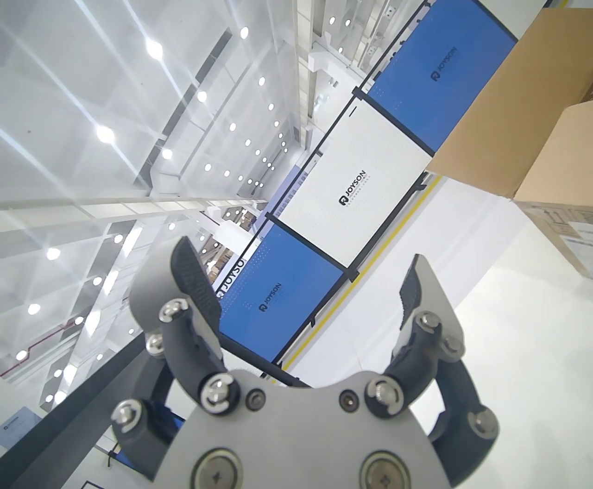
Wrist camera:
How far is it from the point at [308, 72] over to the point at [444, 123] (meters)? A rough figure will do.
12.3 m

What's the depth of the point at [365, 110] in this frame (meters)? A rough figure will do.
2.1 m

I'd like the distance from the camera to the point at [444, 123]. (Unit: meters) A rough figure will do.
2.1 m

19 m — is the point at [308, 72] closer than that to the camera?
yes

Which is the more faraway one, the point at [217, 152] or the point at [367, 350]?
the point at [217, 152]

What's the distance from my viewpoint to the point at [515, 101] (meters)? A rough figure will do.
0.3 m

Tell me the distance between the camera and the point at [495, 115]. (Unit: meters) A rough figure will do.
0.3 m

